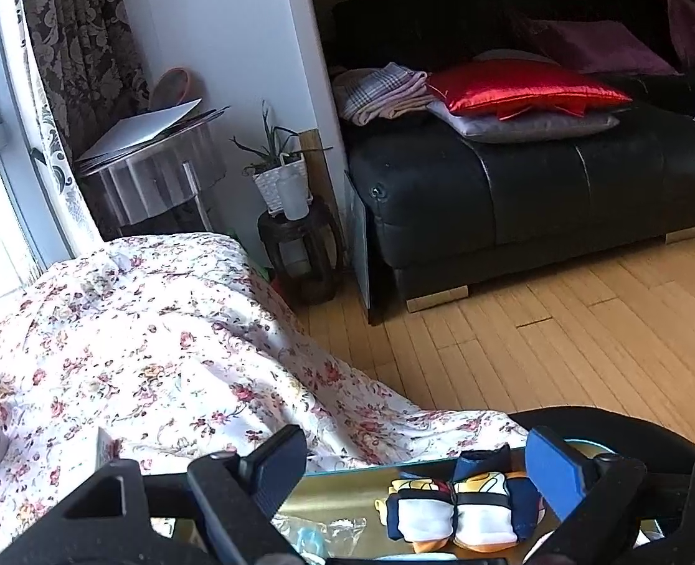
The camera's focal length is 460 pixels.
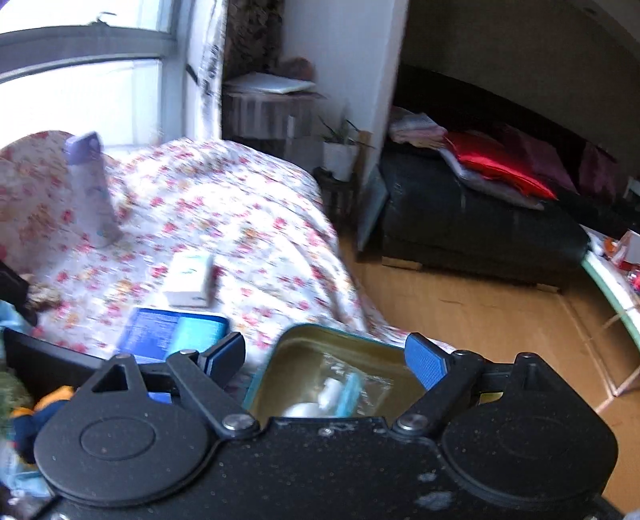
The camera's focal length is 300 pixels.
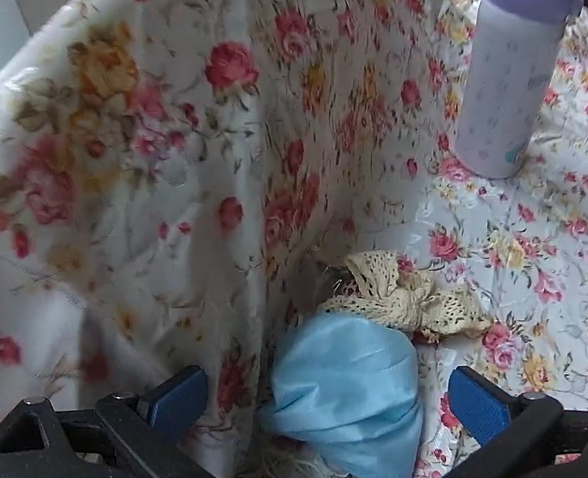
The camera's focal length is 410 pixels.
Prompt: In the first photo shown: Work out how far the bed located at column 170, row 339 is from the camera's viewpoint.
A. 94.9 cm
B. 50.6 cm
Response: B

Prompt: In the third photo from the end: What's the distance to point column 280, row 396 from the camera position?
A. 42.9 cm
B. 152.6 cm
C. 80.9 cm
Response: A

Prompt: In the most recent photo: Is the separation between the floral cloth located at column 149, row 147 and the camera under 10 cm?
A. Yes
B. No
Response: B

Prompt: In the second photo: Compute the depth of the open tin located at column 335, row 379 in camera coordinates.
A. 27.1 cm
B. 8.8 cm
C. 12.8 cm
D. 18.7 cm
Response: A

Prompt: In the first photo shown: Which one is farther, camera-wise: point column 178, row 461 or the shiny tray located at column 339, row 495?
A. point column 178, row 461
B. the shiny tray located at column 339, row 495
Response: A

